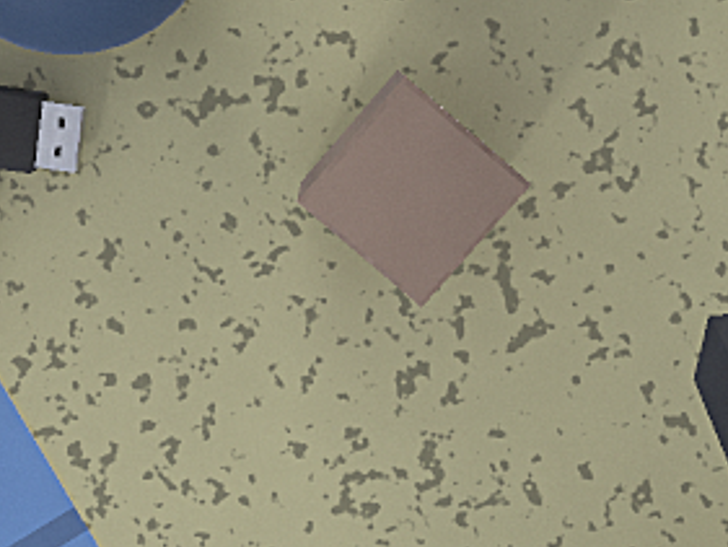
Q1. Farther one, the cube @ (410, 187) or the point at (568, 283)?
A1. The point at (568, 283)

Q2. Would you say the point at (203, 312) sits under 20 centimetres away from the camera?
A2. No

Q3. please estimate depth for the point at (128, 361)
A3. 28.0 centimetres

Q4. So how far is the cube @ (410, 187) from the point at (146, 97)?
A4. 6.5 centimetres

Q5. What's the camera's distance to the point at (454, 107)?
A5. 27.0 centimetres

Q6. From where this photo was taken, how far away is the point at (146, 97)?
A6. 26.8 centimetres

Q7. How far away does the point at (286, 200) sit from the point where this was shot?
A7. 27.3 centimetres

